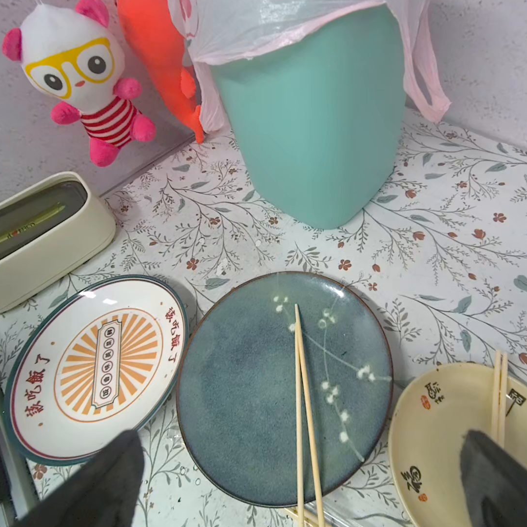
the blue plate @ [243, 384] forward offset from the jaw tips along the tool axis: 19.0 centimetres.
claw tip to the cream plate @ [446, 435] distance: 26.0 centimetres.
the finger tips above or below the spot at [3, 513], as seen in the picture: Above.
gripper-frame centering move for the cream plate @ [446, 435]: 12.9 centimetres to the right, 17.5 centimetres down.
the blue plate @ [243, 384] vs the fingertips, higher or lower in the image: Higher.
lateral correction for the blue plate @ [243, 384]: 6.4 centimetres to the left.
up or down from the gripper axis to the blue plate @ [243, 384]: Down.
